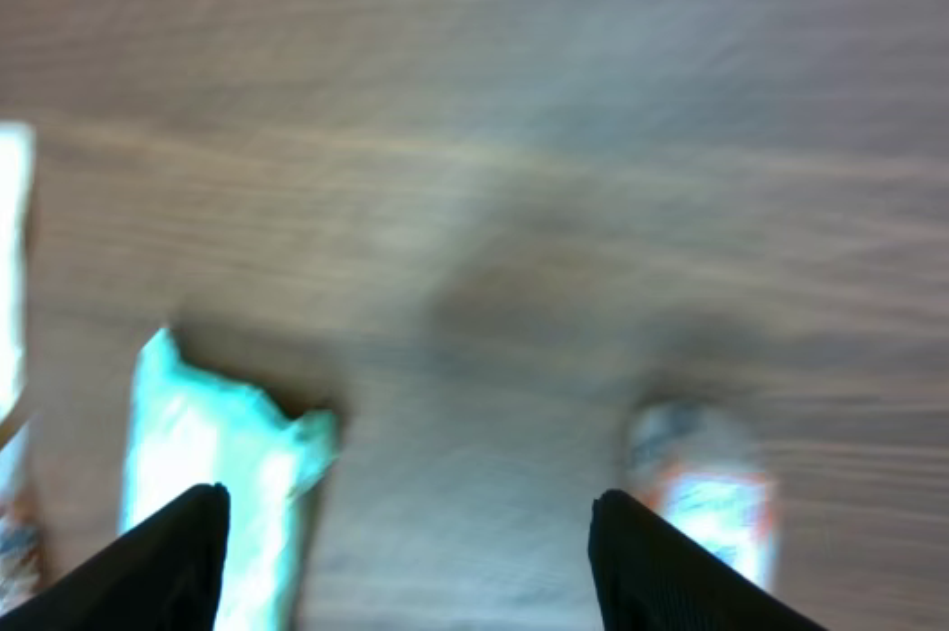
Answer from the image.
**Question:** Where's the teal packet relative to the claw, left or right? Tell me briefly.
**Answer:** Left.

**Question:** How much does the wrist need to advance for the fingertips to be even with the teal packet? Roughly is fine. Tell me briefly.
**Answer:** About 9cm, forward only.

